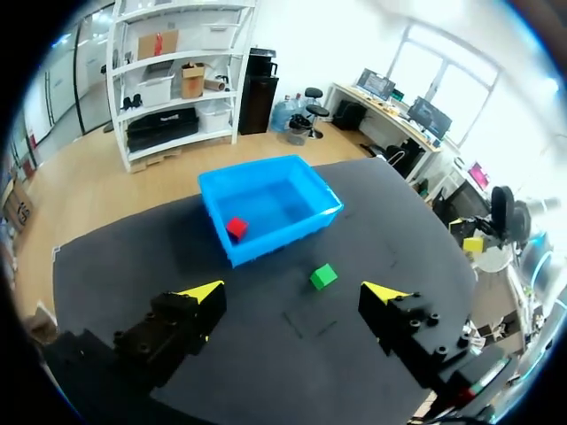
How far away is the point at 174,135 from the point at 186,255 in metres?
1.56

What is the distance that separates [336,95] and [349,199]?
256.6 cm

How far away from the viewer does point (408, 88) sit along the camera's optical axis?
87.28 inches

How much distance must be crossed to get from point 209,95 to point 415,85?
3.23 metres

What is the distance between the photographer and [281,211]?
0.39m

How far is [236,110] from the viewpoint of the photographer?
4.823 ft

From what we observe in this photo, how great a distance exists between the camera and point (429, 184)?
235.4 centimetres

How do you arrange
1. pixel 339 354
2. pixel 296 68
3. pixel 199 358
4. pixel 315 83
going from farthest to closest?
pixel 315 83
pixel 296 68
pixel 339 354
pixel 199 358

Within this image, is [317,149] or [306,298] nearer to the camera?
[306,298]

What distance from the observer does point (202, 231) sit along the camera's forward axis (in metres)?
0.32

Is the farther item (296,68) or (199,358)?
(296,68)

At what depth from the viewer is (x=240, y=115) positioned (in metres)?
1.71

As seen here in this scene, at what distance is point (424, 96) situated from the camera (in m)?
2.07

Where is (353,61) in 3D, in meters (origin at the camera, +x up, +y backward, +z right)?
(2.245, -1.887, 0.896)

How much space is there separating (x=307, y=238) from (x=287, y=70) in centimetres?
215.5

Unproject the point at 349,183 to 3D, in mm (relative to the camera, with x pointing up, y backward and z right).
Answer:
(96, -523, 168)

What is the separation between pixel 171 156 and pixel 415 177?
123.30 inches

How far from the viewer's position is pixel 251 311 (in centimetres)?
25.3

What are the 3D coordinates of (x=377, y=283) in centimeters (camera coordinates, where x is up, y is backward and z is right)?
(-13.8, -33.6, 17.6)

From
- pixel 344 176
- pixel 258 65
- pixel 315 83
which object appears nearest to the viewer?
pixel 344 176

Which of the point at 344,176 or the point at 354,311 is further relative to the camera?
the point at 344,176

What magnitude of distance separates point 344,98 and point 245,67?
5.993ft

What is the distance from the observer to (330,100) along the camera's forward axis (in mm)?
2315
